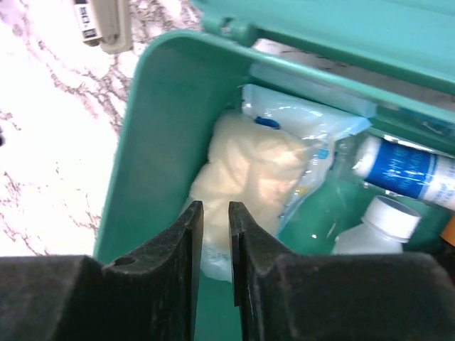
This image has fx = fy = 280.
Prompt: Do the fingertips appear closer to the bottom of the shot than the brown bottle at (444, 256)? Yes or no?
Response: No

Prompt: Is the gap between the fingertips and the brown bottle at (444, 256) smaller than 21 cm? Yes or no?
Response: Yes

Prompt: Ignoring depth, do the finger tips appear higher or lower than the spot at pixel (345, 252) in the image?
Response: Higher

